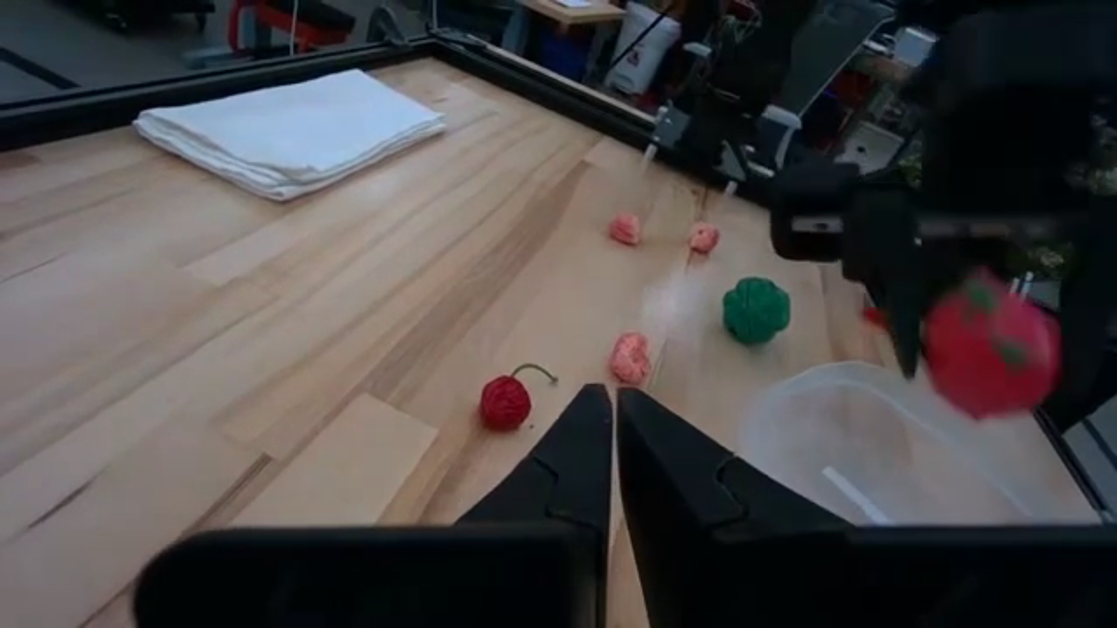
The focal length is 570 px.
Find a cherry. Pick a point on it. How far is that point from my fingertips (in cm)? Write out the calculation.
Where the fingertips would meet: pixel (614, 418), depth ≈ 11.0 cm
Cherry: pixel (503, 402), depth ≈ 28.0 cm
Ahead = object depth − fingertip depth = 28.0 − 11.0 = 17.0 cm
Right of the fingertips ≈ -3.9 cm
Down from the fingertips ≈ 2.2 cm
Total distance = √(ahead² + right² + down²) = √(17.0² + (-3.9)² + 2.2²) = 17.6 cm
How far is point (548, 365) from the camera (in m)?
0.33
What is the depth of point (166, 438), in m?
0.22
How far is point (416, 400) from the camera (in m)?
0.28
